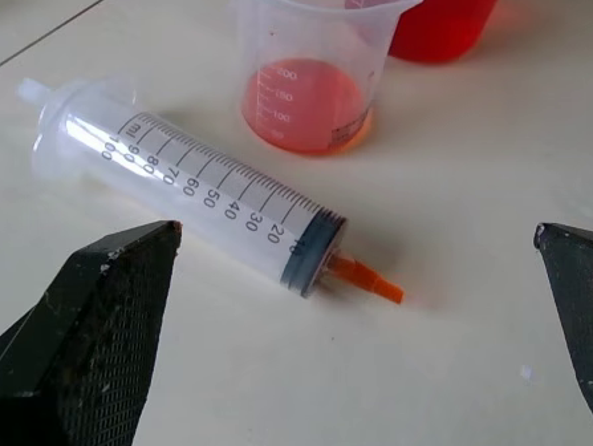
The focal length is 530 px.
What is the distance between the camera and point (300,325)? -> 21.0 centimeters.
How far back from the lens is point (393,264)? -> 22.7 centimeters.
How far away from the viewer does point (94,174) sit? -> 23.0 centimeters.
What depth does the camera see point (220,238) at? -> 21.0 centimeters.
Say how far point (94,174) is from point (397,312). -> 14.3 centimeters.
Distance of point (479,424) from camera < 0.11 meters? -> No.
